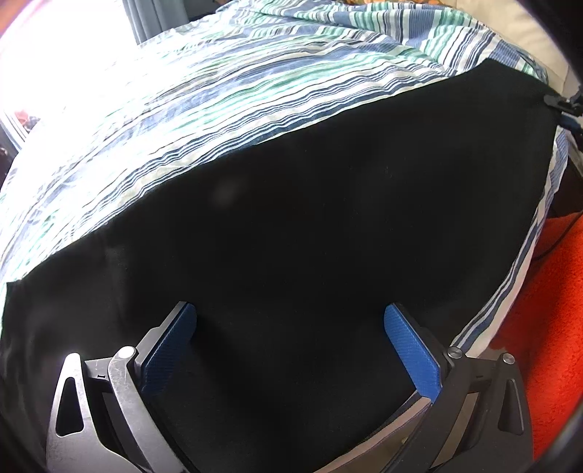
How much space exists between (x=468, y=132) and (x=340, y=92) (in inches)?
5.34

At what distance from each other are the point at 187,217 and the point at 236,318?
2.78 inches

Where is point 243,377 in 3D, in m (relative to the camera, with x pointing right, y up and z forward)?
(-0.024, -0.073, 0.102)

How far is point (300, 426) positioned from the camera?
0.300 feet

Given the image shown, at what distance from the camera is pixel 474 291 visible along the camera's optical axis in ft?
0.337

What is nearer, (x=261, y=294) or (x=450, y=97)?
(x=261, y=294)

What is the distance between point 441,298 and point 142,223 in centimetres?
19.8

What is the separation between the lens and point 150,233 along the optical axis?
0.427 feet

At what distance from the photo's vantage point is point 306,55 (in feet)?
0.885

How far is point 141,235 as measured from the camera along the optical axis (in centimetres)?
13.0

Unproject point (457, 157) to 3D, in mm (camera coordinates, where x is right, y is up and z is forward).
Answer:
(136, 67, 135)

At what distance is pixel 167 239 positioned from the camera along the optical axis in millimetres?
128

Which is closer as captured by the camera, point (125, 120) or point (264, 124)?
point (264, 124)

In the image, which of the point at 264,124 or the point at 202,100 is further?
the point at 202,100

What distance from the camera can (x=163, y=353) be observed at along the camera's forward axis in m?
0.074

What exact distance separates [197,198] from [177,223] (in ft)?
0.070

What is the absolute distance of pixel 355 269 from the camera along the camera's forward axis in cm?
11.5

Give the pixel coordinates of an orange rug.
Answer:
[546, 290]
